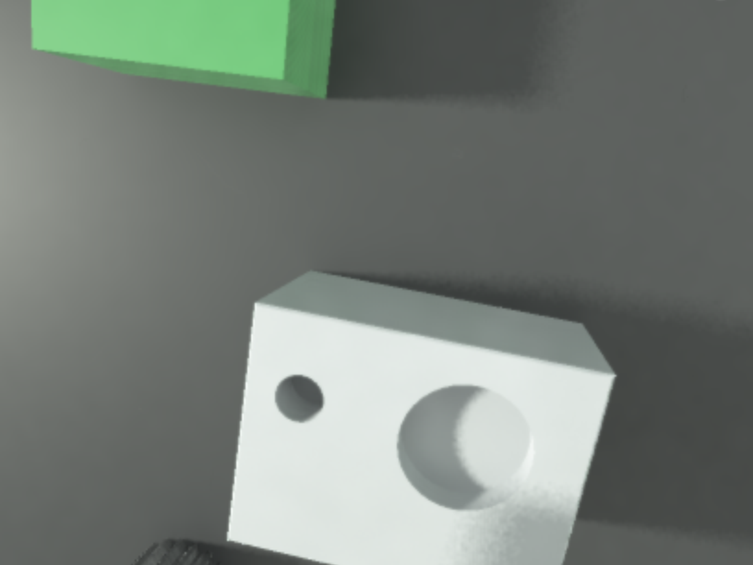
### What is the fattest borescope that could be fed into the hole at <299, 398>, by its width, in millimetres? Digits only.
10

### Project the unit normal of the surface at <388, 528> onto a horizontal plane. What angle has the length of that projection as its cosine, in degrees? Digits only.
90

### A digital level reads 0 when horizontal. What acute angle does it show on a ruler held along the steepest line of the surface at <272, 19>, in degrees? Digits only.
0

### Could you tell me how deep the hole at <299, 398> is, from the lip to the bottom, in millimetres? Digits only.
12

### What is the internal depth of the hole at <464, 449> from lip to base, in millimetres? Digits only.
8

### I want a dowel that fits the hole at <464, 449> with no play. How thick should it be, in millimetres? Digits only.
26

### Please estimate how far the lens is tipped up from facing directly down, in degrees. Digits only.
13

